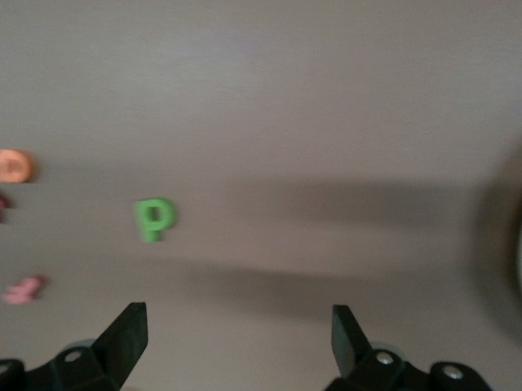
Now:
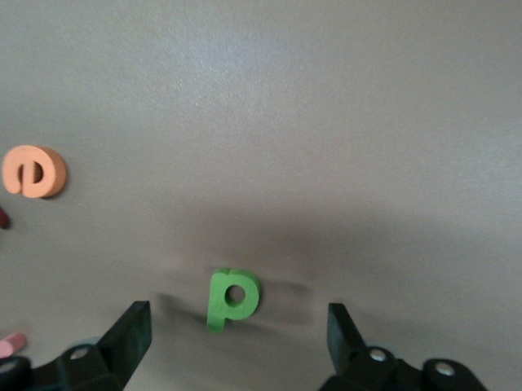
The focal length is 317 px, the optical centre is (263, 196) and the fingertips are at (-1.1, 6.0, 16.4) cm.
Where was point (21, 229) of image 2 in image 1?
[19, 205]
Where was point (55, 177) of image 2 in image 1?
[26, 166]
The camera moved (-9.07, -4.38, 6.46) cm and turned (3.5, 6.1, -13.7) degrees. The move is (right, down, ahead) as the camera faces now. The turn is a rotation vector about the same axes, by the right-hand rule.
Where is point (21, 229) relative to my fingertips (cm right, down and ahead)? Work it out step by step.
Match in image 1: (19, 205)
Lens distortion: small
With the camera's turn undone = (19, 205) rotated by (-3.5, -6.1, 13.7) degrees = (-36, 158)
Shift in y = 158 - 229 = -71 px
Pixels from centre = 158 - 196 = -38 px
Depth = (focal length * move down - pixels from centre * move ahead) / shift = (317 * (-4.38) - (-38) * 6.46) / (-71) = (-1388.46 - (-245.48)) / (-71) = -1142.98 / (-71) = 16.1 cm
Right of the camera = (x - centre x) * depth / focal length = (21 - 263) * 16.1 / 317 = -12.3 cm
Down from the camera = (y - centre y) * depth / focal length = (229 - 196) * 16.1 / 317 = 1.7 cm
Offset = (right, down, depth) - fingertips = (-12.3, 1.7, 16.1) - (-1.1, 6.0, 16.4) = (-11.2, -4.3, -0.3) cm
Would closing now pinch that exact spot? no
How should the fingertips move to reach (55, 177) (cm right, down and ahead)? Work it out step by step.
Match in image 1: (26, 166)
Lens distortion: small
With the camera's turn undone = (26, 166) rotated by (-3.5, -6.1, 13.7) degrees = (-15, 120)
Shift in x = -15 - 55 = -70 px
Pixels from centre = -15 - 263 = -278 px
Depth = (focal length * move right - pixels from centre * move ahead) / shift = (317 * (-9.07) - (-278) * 6.46) / (-70) = (-2875.19 - (-1795.88)) / (-70) = -1079.31 / (-70) = 15.4 cm
Right of the camera = (x - centre x) * depth / focal length = (55 - 263) * 15.4 / 317 = -10.1 cm
Down from the camera = (y - centre y) * depth / focal length = (177 - 196) * 15.4 / 317 = -0.9 cm
Offset = (right, down, depth) - fingertips = (-10.1, -0.9, 15.4) - (-1.1, 6.0, 16.4) = (-9.0, -6.9, -1.0) cm
Would closing now pinch that exact spot? no
